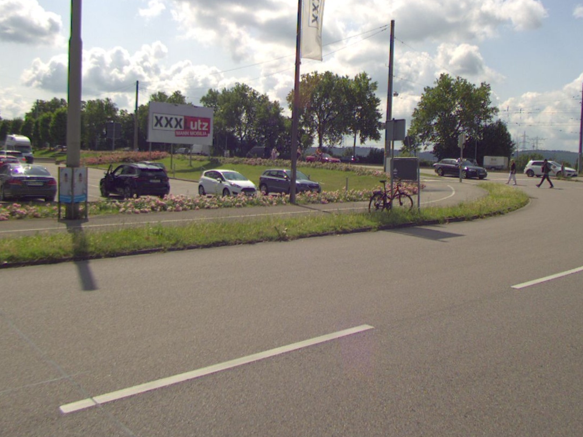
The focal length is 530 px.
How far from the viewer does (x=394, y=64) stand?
42052 mm

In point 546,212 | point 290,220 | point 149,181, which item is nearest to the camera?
point 290,220

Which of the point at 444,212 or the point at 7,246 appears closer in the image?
the point at 7,246

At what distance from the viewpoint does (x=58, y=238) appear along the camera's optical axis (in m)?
9.15

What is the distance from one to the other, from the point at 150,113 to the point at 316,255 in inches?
1977

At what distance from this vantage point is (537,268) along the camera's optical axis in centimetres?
869

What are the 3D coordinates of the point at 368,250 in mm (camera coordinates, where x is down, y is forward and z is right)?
(584, 10362, 1478)

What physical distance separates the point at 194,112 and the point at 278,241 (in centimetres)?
5055

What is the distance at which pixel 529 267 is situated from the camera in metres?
8.73

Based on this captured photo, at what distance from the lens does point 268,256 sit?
9.42 metres

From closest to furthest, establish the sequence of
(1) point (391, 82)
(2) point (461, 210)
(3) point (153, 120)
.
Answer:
(2) point (461, 210), (1) point (391, 82), (3) point (153, 120)

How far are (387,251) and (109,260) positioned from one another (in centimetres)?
504

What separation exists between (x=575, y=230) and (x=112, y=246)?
1157 centimetres

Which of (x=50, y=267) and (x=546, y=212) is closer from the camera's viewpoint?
(x=50, y=267)

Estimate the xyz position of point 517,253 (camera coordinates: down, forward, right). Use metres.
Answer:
(0.62, 10.16, 4.22)

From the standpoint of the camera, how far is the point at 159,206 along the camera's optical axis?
50.8 ft

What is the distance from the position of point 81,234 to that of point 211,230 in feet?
8.46

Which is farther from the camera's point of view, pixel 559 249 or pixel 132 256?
pixel 559 249

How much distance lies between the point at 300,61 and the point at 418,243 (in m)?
9.63

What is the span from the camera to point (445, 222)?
15794mm

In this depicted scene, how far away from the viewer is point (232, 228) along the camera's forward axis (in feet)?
38.2

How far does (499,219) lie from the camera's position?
16917mm

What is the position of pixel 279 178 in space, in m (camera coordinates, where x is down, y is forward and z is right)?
(-2.24, 31.14, -0.69)
